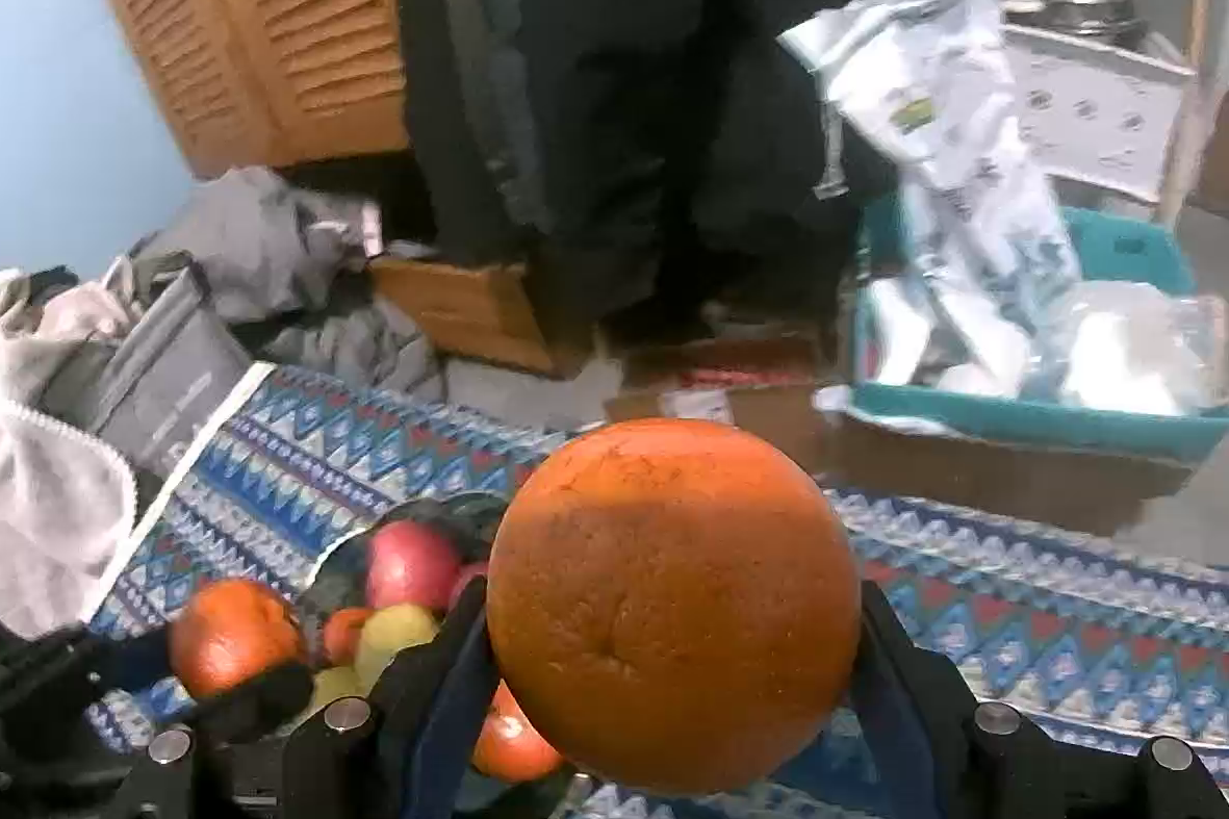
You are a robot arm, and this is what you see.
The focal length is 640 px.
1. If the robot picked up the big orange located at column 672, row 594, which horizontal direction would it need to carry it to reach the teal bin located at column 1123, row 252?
right
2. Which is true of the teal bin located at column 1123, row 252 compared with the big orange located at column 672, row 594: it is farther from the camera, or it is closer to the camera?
farther
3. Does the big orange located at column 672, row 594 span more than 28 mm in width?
yep
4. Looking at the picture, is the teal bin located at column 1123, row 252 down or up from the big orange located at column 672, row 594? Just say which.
up
